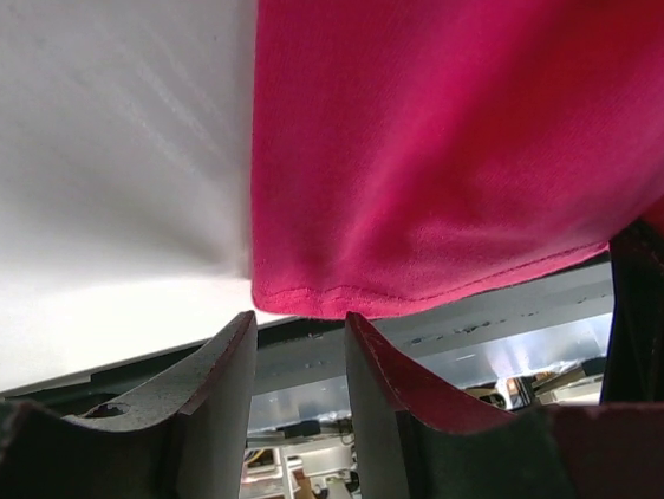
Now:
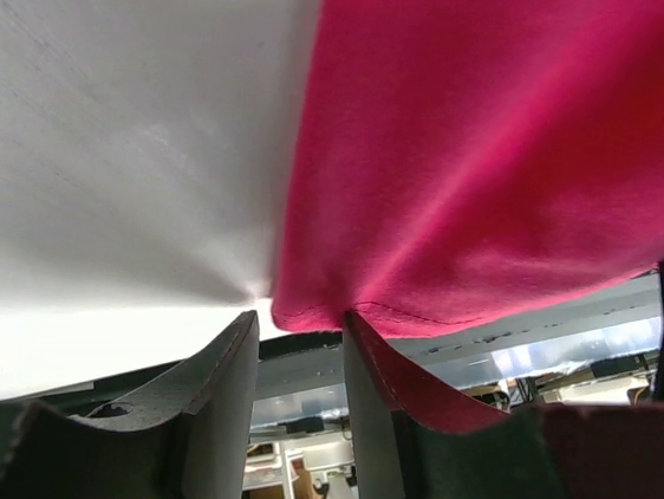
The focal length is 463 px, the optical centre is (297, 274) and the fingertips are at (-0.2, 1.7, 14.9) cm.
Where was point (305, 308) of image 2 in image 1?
[281, 289]
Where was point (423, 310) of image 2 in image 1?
[388, 287]
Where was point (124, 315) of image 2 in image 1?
[120, 292]
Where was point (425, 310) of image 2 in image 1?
[390, 287]
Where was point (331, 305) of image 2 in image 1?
[305, 287]
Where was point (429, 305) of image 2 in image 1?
[393, 281]
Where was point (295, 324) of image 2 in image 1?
[273, 305]
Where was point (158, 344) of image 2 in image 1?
[157, 329]
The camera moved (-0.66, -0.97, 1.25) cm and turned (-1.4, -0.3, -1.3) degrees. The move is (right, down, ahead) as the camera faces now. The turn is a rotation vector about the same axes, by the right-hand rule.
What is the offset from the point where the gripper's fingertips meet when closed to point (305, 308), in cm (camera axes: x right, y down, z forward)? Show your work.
In image 1: (281, 289)
Lens distortion: small
With the camera's turn undone = (281, 289) rotated by (1.4, 0.3, 1.3) degrees = (283, 277)
Parallax in y = 277 - 308 = -31 px
Pixels from centre = 277 - 274 = 3 px
Depth = (focal length * move down - pixels from centre * move ahead) / parallax = (463 * (-0.97) - 3 * 1.25) / (-31) = (-449.11 - 3.75) / (-31) = -452.86 / (-31) = 14.6 cm
Right of the camera = (x - centre x) * depth / focal length = (305 - 297) * 14.6 / 463 = 0.3 cm
Down from the camera = (y - centre y) * depth / focal length = (308 - 274) * 14.6 / 463 = 1.1 cm
Offset = (right, down, depth) - fingertips = (0.3, 1.1, 14.6) - (-0.2, 1.7, 14.9) = (0.5, -0.6, -0.3) cm
Between the fingers? yes
